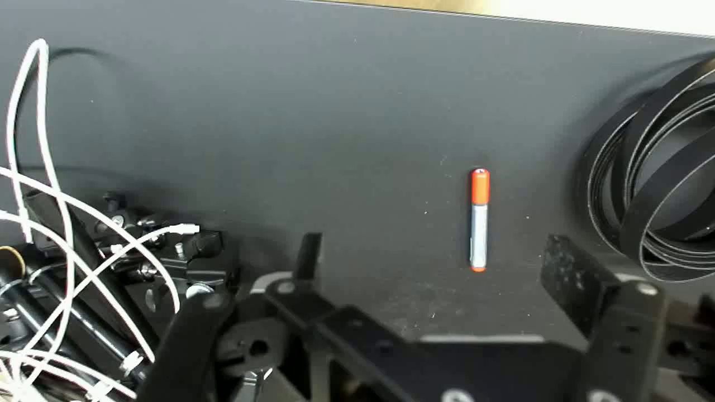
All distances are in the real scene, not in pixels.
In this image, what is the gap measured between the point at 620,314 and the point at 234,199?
43.7cm

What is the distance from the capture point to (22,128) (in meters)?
0.443

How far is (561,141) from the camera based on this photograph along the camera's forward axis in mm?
444

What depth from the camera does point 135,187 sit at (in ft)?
1.558

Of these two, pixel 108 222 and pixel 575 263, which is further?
pixel 108 222

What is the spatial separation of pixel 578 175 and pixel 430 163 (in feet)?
0.552

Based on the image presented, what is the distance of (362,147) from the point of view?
0.450 m

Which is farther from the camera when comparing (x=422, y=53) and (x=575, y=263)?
(x=422, y=53)

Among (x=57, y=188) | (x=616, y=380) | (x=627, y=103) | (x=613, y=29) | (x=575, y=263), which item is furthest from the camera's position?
(x=57, y=188)

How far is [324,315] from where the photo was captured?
9.7 centimetres

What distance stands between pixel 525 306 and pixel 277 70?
0.428 metres

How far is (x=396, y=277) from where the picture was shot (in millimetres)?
526

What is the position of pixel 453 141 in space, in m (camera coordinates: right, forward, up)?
(0.102, 0.446, 0.067)

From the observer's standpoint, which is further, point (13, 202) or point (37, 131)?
point (13, 202)

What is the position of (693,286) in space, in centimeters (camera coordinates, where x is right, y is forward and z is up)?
(43.7, 53.7, -10.9)

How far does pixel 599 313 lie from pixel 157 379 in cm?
12.2

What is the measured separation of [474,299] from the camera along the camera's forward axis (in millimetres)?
541

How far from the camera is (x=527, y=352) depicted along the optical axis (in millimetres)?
93

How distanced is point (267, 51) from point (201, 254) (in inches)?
9.36

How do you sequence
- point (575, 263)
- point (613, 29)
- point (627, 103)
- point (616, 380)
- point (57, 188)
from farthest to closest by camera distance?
1. point (57, 188)
2. point (627, 103)
3. point (613, 29)
4. point (575, 263)
5. point (616, 380)

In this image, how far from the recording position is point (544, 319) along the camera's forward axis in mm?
555

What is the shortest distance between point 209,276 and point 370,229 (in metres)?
0.191

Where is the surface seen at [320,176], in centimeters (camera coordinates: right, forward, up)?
(-4.4, 46.6, 3.0)
